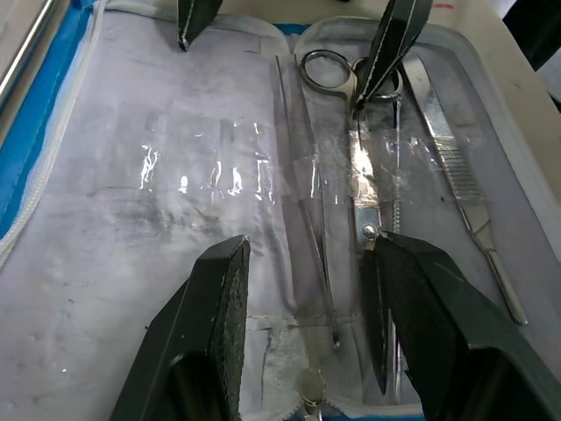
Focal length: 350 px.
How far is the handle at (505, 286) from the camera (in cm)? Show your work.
True size ≈ 2.3 cm
Edge pixels: (489, 251), (523, 325)
Size in the image = √((523 - 489)² + (325 - 251)²) = 81 px
Distance from the camera = focal length · true size / size in the image = 350 · 2.3 / 81 = 9.9 cm
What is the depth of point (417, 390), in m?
0.071
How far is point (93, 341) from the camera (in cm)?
8.9
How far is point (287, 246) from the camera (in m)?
0.107
